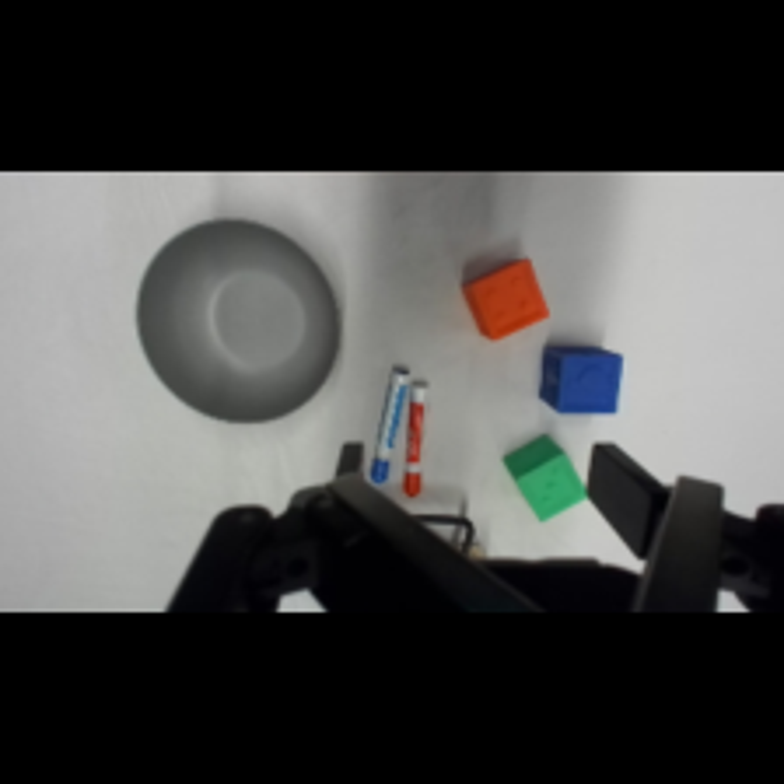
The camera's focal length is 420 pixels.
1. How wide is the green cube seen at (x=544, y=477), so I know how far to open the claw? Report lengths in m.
around 0.050m
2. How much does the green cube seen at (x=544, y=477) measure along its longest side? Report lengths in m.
around 0.074m
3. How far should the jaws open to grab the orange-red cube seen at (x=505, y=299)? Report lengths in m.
around 0.059m
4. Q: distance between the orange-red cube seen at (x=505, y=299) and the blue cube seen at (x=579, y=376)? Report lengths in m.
around 0.097m
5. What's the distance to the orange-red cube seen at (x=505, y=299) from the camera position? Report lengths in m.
around 0.371m
